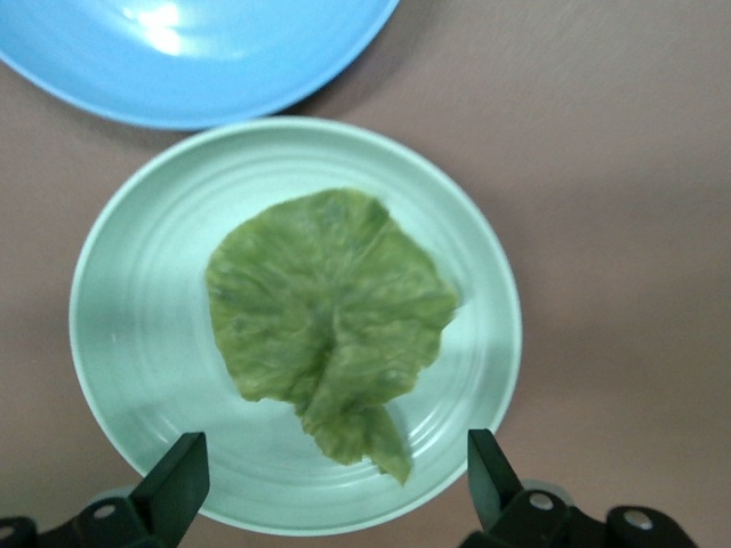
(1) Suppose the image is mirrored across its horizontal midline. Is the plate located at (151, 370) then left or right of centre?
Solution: left
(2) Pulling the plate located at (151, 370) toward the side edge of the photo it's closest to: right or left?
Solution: left
